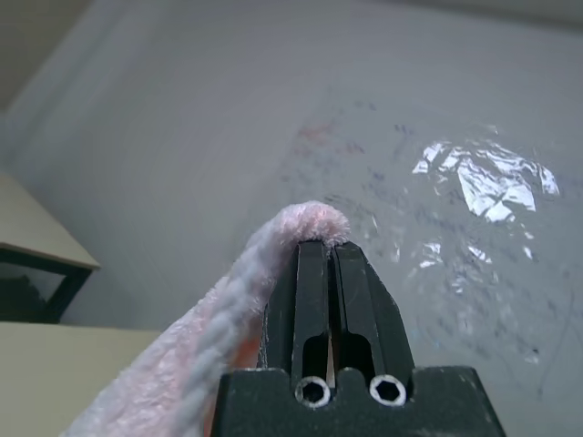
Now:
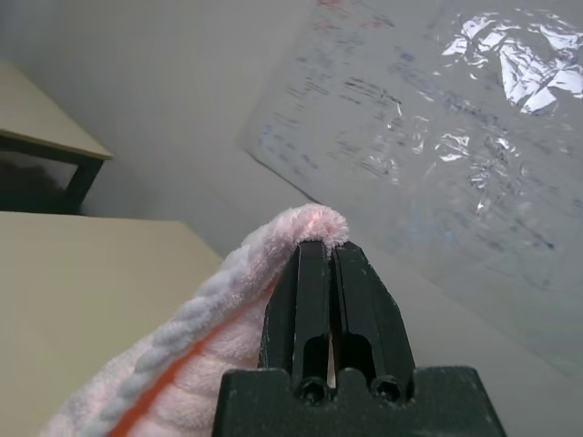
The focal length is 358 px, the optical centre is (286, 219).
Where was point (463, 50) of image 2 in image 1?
[425, 171]
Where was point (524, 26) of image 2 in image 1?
[473, 152]
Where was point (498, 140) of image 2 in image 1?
[468, 248]
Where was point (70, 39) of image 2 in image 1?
[75, 160]
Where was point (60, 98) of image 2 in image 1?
[57, 211]
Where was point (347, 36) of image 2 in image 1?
[324, 160]
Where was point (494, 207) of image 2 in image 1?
[474, 311]
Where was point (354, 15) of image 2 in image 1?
[330, 142]
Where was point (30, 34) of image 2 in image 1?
[39, 156]
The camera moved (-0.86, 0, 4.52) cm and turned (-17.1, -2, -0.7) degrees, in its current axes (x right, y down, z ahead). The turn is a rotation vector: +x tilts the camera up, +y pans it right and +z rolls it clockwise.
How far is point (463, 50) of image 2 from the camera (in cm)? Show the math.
In image 1: (425, 171)
Lens distortion: small
Corrected for the turn = (425, 171) rotated by (17.1, 2, 0.7) degrees = (455, 54)
Disparity in x = 455 - 463 = -8 px, too small to triangulate
Depth ~ 115.5 cm
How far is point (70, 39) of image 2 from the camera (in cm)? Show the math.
In image 1: (75, 160)
Lens distortion: small
Corrected for the turn = (75, 160) rotated by (17.1, 2, 0.7) degrees = (73, 41)
Disparity in x = 73 - 70 = 3 px, too small to triangulate
Depth ~ 191.8 cm
